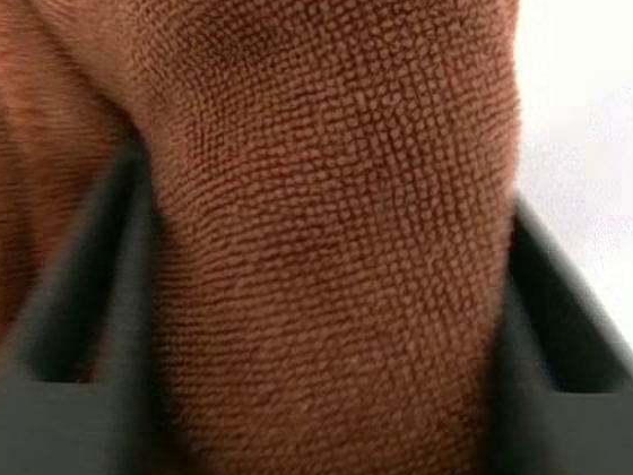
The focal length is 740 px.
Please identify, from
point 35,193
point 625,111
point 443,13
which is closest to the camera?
point 443,13

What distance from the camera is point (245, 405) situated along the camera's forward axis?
6.9 cm

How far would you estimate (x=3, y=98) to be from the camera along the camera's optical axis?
0.312 feet

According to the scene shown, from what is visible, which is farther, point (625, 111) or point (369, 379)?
point (625, 111)

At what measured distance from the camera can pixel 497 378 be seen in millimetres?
70

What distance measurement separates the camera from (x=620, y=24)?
0.530 feet

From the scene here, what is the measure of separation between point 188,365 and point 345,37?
0.112ft

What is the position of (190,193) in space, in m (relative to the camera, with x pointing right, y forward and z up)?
(-0.012, 0.069, 0.004)

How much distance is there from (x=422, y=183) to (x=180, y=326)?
2.7cm

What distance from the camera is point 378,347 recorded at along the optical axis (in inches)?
2.57

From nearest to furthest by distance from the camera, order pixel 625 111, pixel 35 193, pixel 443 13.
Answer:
pixel 443 13, pixel 35 193, pixel 625 111

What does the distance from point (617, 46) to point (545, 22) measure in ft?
0.057

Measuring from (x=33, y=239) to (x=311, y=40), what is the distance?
0.058m

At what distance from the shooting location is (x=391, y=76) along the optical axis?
0.200ft

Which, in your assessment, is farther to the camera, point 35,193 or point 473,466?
point 35,193

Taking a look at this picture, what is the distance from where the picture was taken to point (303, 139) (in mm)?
63

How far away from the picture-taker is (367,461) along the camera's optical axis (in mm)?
68

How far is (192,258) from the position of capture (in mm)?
70

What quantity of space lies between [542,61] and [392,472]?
11.4 centimetres

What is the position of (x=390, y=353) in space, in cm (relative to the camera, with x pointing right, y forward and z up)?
(0.6, 6.5, -1.0)

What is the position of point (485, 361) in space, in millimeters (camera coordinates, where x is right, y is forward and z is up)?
(15, 70, -11)

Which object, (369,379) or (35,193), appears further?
(35,193)
